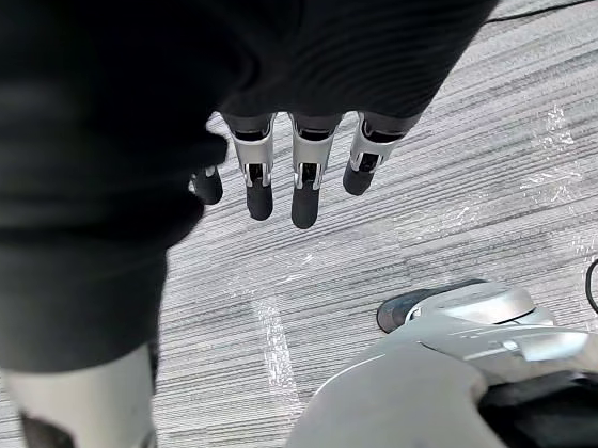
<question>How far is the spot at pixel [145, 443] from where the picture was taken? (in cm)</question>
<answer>Roughly 6.2 centimeters.</answer>
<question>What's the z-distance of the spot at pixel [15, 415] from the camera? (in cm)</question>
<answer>Roughly 75.0 centimeters.</answer>
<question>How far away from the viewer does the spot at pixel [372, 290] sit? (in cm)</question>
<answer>Roughly 55.0 centimeters.</answer>
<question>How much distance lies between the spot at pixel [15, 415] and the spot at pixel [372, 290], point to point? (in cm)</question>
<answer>Roughly 93.4 centimeters.</answer>
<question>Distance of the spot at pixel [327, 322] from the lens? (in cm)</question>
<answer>Roughly 56.9 centimeters.</answer>
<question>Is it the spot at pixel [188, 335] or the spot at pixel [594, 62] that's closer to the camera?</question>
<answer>The spot at pixel [594, 62].</answer>
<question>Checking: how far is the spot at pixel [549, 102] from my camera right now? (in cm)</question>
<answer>Roughly 51.1 centimeters.</answer>
